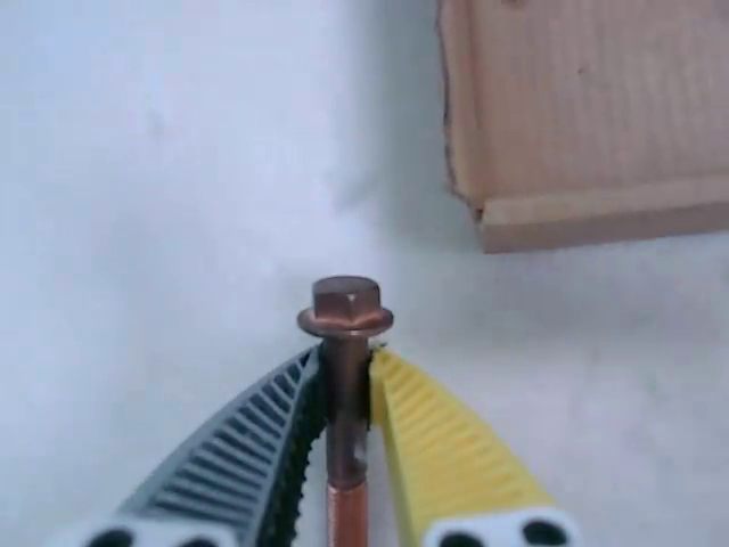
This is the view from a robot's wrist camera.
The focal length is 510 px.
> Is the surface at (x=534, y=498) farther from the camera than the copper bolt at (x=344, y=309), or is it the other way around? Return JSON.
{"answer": "copper bolt at (x=344, y=309)"}
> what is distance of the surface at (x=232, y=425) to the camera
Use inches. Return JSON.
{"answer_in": 3.9}
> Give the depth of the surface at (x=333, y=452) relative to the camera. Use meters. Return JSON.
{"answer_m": 0.131}
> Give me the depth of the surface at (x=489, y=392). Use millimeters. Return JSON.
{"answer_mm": 175}
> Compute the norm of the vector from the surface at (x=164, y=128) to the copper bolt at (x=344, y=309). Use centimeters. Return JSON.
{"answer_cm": 9.9}
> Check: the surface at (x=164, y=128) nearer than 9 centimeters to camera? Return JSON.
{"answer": false}
